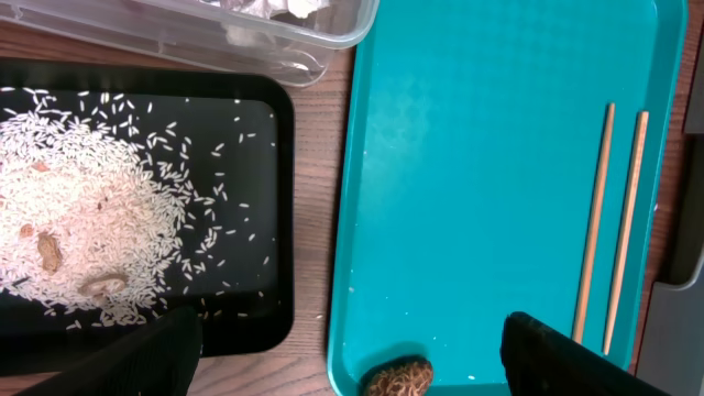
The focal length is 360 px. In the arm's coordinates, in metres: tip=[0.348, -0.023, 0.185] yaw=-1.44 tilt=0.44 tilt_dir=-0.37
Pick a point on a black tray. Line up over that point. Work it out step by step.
Black tray: at (42, 348)
Spot straight below the gripper: (297, 224)
Gap right in the image ≈ -0.173 m
Gap up in the image ≈ -0.080 m
Image right, in the arm's axes = (cos(yaw), sin(yaw)) = (cos(-1.44), sin(-1.44)) = (0.130, -0.991)
Image up, in the arm's axes = (-sin(yaw), cos(yaw)) = (0.991, 0.130)
Move = gap right * image right + gap up * image up = -0.173 * (0.130, -0.991) + (-0.080) * (0.991, 0.130) = (-0.102, 0.161) m
Target = tip + move = (0.348, -0.023) + (-0.102, 0.161) = (0.246, 0.138) m
Length of the move = sqrt((-0.102)^2 + 0.161^2) = 0.191 m
Lined up before the move (within 0.02 m)? 0.191 >= 0.02, so no
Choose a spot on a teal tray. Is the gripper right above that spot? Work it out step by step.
Teal tray: at (490, 77)
Spot straight below the gripper: (297, 224)
Gap right in the image ≈ 0.162 m
Gap up in the image ≈ 0.124 m
Image right, in the arm's axes = (cos(yaw), sin(yaw)) = (cos(-1.44), sin(-1.44)) = (0.130, -0.991)
Image up, in the arm's axes = (-sin(yaw), cos(yaw)) = (0.991, 0.130)
Move = gap right * image right + gap up * image up = 0.162 * (0.130, -0.991) + 0.124 * (0.991, 0.130) = (0.144, -0.144) m
Target = tip + move = (0.348, -0.023) + (0.144, -0.144) = (0.492, -0.167) m
Length of the move = sqrt(0.144^2 + (-0.144)^2) = 0.204 m
Lined up (within 0.02 m)? 0.204 >= 0.02, so no
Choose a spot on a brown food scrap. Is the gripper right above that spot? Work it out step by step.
Brown food scrap: at (47, 245)
Spot straight below the gripper: (297, 224)
Gap right in the image ≈ -0.168 m
Gap up in the image ≈ -0.010 m
Image right, in the arm's axes = (cos(yaw), sin(yaw)) = (cos(-1.44), sin(-1.44)) = (0.130, -0.991)
Image up, in the arm's axes = (-sin(yaw), cos(yaw)) = (0.991, 0.130)
Move = gap right * image right + gap up * image up = -0.168 * (0.130, -0.991) + (-0.010) * (0.991, 0.130) = (-0.032, 0.165) m
Target = tip + move = (0.348, -0.023) + (-0.032, 0.165) = (0.316, 0.142) m
Length of the move = sqrt((-0.032)^2 + 0.165^2) = 0.168 m
Lined up (within 0.02 m)? 0.168 >= 0.02, so no
